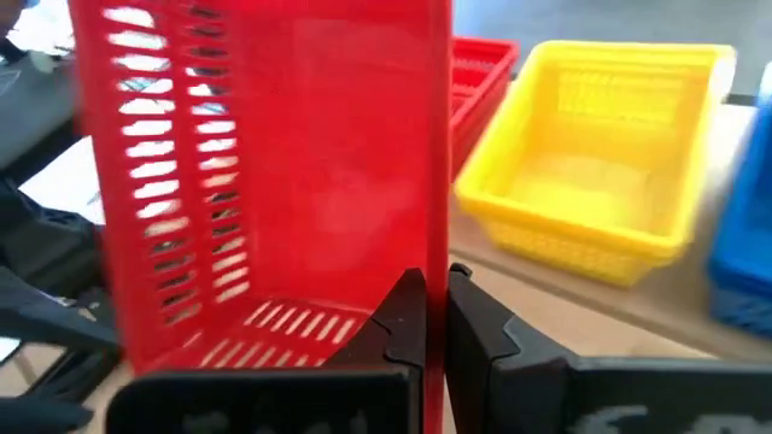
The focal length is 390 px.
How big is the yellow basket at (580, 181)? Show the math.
Actual span ≈ 15.4 cm
Edges: (558, 266), (617, 43)
Apparent span = sqrt((617 - 558)^2 + (266 - 43)^2) = 231 px
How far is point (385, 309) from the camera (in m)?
0.079
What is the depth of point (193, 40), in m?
0.157
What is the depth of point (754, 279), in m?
0.161
